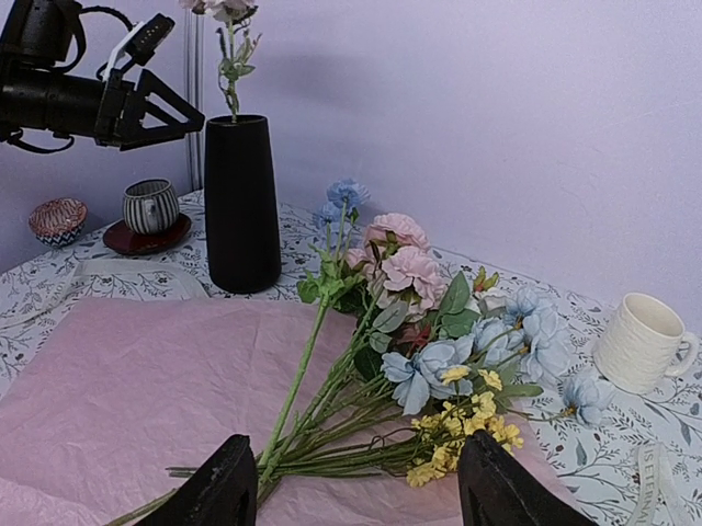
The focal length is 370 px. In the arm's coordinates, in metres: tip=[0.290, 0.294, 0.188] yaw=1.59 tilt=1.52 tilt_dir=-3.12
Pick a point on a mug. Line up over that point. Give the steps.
Mug: at (640, 344)
Where the gripper would land: below the image
Gap right in the image ≈ 0.314 m
Gap up in the image ≈ 0.175 m
Image right, in the arm's axes = (cos(yaw), sin(yaw)) = (cos(1.59), sin(1.59)) = (-0.019, 1.000)
Image up, in the arm's axes = (-sin(yaw), cos(yaw)) = (-1.000, -0.019)
Move = gap right × image right + gap up × image up = 0.314 × (-0.019, 1.000) + 0.175 × (-1.000, -0.019) = (-0.181, 0.311) m
New position = tip + move = (0.290, 0.294) + (-0.181, 0.311) = (0.109, 0.605) m
Distance to move = √((-0.181)² + 0.311²) = 0.360 m
Lined up already (within 0.02 m)? 0.360 ≥ 0.02, so no
